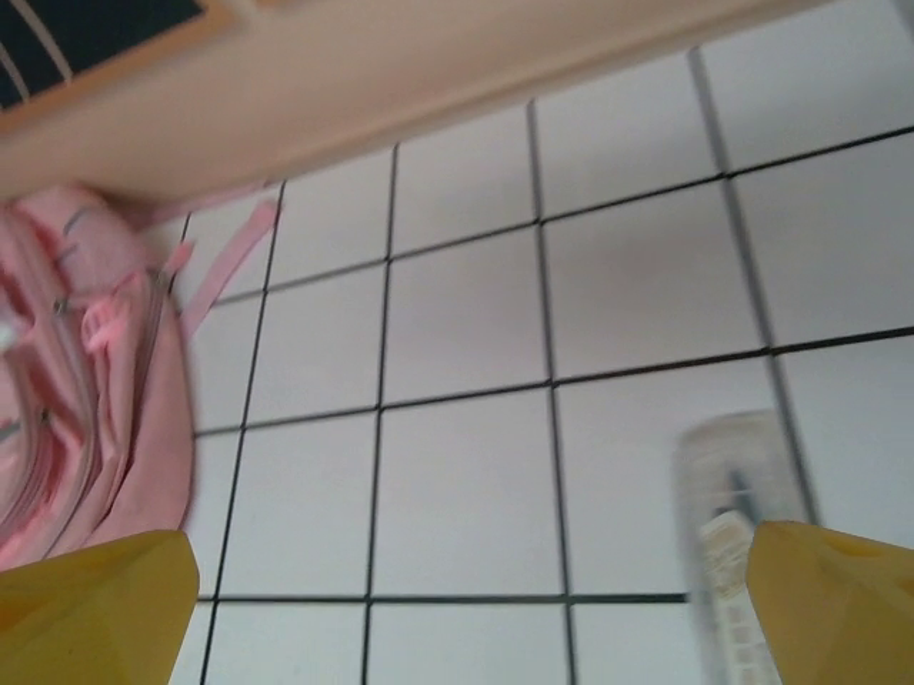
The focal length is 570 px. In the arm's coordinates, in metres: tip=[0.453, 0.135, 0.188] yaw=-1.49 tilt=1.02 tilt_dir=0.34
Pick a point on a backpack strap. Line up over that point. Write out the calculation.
Backpack strap: pixel (230, 257)
Where the gripper would land: (631, 616)
Gap right in the picture ≈ -0.254 m
Gap up in the picture ≈ 0.254 m
Picture right, in the arm's axes = (cos(yaw), sin(yaw)) = (cos(-1.49), sin(-1.49)) = (0.081, -0.997)
Picture up, in the arm's axes = (-sin(yaw), cos(yaw)) = (0.997, 0.081)
Move = gap right × picture right + gap up × picture up = -0.254 × (0.081, -0.997) + 0.254 × (0.997, 0.081) = (0.233, 0.274) m
Goal = tip + move = (0.453, 0.135) + (0.233, 0.274) = (0.686, 0.409) m
Length of the move = √(0.233² + 0.274²) = 0.360 m
Lined up already (within 0.02 m)? 0.360 ≥ 0.02, so no
